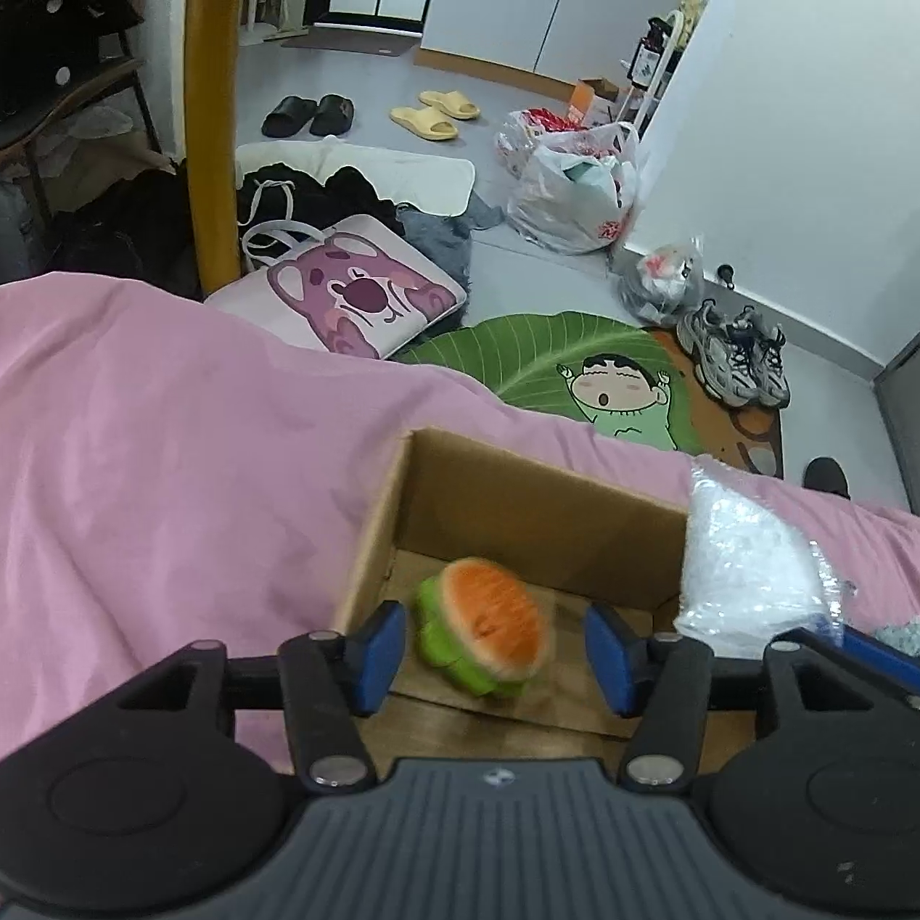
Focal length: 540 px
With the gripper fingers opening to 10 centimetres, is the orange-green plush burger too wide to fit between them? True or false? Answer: false
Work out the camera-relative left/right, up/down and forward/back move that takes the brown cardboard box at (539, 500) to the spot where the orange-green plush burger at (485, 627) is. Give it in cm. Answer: 2.1 left, 5.0 down, 0.6 back
